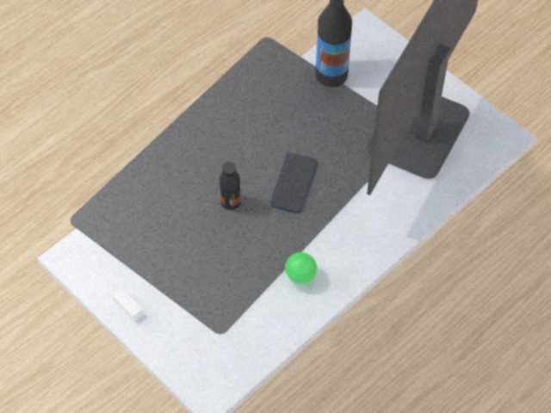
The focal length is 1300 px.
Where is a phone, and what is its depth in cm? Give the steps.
Position in the image: (294, 182)
Opposite edges: (279, 178), (308, 187)
Apparent span = sqrt((308 - 279)^2 + (187 - 178)^2) = 30 px
Actual span: about 6.8 cm
Distance = focal length * actual span / apparent span = 1300 * 6.8 / 30 = 294.7 cm
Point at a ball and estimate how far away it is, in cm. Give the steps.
Position in the image: (301, 268)
Opposite edges: (290, 257), (312, 279)
Apparent span = sqrt((312 - 290)^2 + (279 - 257)^2) = 31 px
Actual span: about 6.3 cm
Distance = focal length * actual span / apparent span = 1300 * 6.3 / 31 = 264.2 cm
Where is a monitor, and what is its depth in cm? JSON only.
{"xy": [424, 92], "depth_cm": 274.2}
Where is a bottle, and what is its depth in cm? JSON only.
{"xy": [230, 187], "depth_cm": 271.8}
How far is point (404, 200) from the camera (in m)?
2.813
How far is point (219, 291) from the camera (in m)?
2.688
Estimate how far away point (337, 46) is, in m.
2.851
